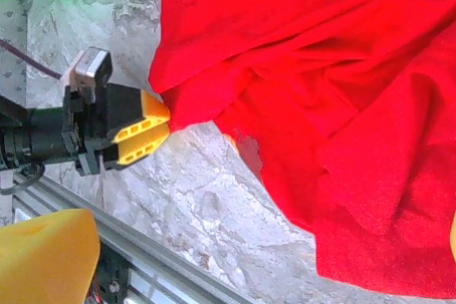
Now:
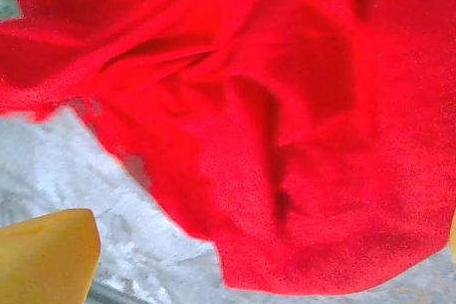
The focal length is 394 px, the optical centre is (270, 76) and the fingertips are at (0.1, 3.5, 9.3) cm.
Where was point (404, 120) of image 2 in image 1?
out of view
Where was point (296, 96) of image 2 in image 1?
out of view
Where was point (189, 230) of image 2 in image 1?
[289, 215]
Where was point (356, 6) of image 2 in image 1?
out of view
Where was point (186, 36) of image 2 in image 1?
[347, 41]
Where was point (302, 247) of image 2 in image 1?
[411, 248]
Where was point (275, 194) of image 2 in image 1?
[403, 191]
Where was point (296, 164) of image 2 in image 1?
[434, 166]
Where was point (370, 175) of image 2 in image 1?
out of view
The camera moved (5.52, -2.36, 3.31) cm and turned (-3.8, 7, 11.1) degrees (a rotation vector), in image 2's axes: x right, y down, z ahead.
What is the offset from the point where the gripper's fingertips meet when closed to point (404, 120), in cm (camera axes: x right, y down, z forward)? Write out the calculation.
Match in image 1: out of view, so can't triangulate
Depth ≈ 12.4 cm
Right of the camera = (x − centre x) × depth / focal length = (404 − 270) × 12.4 / 394 = 4.2 cm
Down from the camera = (y − centre y) × depth / focal length = (120 − 76) × 12.4 / 394 = 1.4 cm
From the fingertips = (right, down, depth) − fingertips = (4.2, 1.4, 12.4) − (0.1, 3.5, 9.3) = (4.1, -2.1, 3.1) cm
Between the fingers? no
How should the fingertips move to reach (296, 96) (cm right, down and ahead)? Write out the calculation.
Match in image 1: out of view, so can't triangulate
Depth ≈ 15.4 cm
Right of the camera = (x − centre x) × depth / focal length = (296 − 270) × 15.4 / 394 = 1.0 cm
Down from the camera = (y − centre y) × depth / focal length = (96 − 76) × 15.4 / 394 = 0.8 cm
From the fingertips = (right, down, depth) − fingertips = (1.0, 0.8, 15.4) − (0.1, 3.5, 9.3) = (0.9, -2.7, 6.1) cm
Between the fingers? no
